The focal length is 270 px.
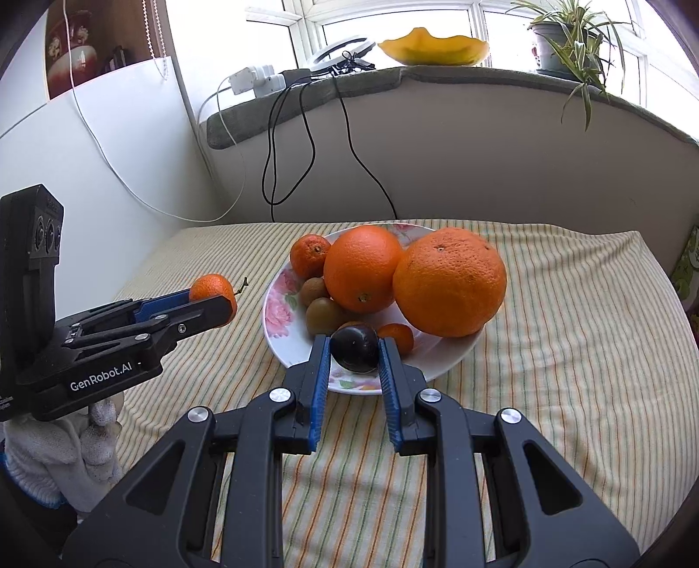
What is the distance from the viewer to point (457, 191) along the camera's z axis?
421 millimetres

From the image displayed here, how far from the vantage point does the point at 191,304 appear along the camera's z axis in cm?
13.4

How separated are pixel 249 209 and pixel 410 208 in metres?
0.356

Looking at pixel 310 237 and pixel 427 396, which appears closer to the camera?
pixel 427 396

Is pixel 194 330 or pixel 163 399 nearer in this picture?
pixel 194 330

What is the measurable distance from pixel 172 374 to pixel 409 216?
44.3 cm

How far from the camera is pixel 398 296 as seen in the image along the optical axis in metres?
0.165

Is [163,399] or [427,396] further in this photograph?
[163,399]

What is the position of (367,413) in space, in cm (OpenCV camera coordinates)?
(1.1, 9.2, 16.2)

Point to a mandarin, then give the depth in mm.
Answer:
[211,287], 158 mm

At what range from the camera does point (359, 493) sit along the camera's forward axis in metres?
0.120

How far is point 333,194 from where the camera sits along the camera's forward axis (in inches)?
19.38

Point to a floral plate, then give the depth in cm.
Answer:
(280, 323), 20.4 cm

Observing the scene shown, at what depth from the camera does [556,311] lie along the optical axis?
0.185m

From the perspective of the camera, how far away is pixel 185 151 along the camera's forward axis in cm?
47.3

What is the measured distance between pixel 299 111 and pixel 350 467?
485 mm

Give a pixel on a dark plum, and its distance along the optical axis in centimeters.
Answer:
(354, 353), 11.4 centimeters

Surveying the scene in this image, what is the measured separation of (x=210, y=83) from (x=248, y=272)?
0.541m

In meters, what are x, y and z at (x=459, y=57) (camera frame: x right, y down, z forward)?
(0.169, -0.340, 0.291)

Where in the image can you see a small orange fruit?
(399,337)

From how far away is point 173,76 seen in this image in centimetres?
37.4
